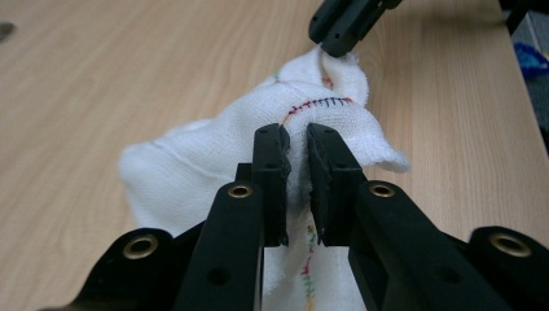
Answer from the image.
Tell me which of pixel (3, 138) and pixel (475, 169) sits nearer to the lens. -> pixel (475, 169)
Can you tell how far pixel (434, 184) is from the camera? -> around 17.4 cm
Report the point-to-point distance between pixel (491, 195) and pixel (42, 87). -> around 36.0 cm
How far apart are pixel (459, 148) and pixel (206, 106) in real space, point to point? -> around 18.4 cm
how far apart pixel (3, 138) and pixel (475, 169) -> around 34.6 cm
